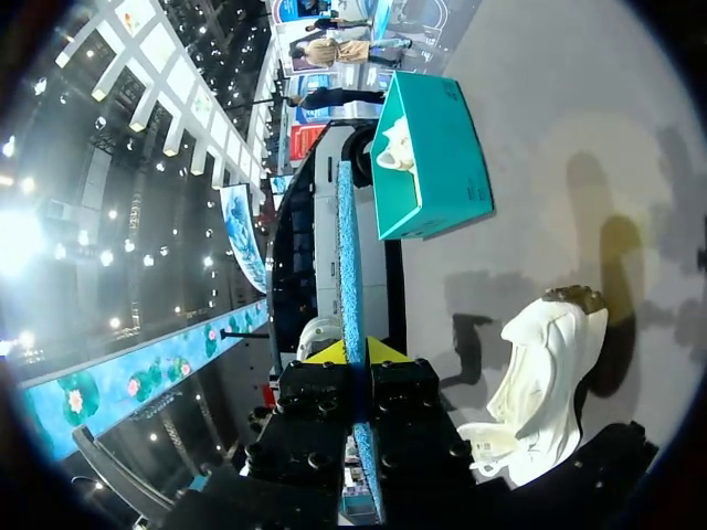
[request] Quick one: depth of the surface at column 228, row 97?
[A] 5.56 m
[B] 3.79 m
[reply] A
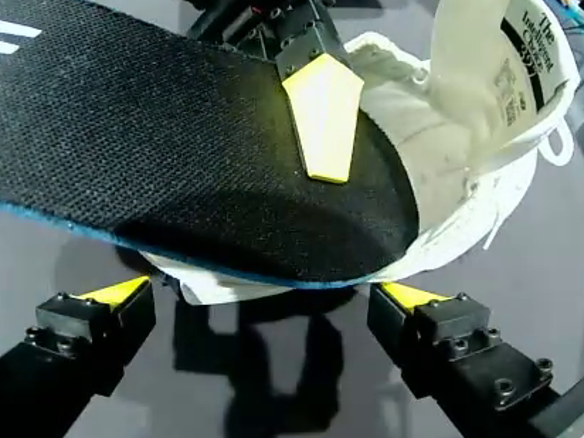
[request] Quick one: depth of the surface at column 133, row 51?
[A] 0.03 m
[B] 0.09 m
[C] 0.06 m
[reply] C
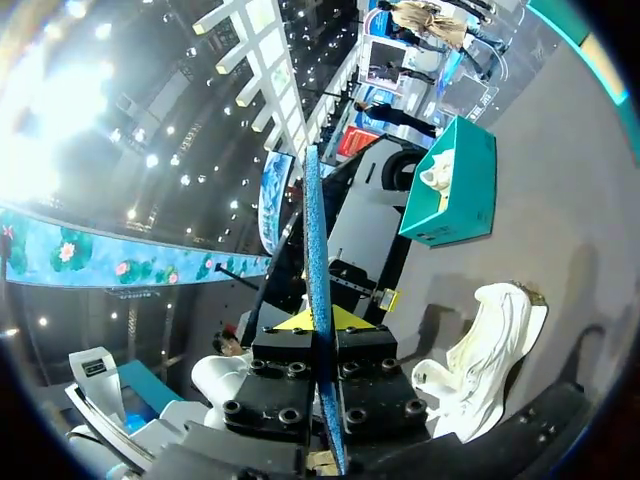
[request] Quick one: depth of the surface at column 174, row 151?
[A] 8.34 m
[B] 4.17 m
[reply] B
